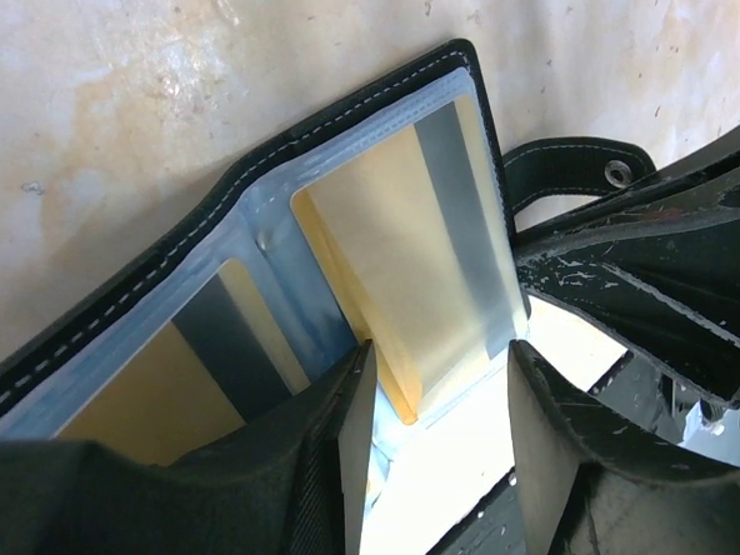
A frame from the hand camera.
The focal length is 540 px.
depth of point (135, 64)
10.5 centimetres

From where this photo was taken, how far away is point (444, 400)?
17.5 centimetres

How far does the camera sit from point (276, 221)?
12.1 centimetres

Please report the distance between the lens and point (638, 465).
6.3 centimetres

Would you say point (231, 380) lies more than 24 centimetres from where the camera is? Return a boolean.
false

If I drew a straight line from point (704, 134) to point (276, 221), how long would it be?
24.0 centimetres

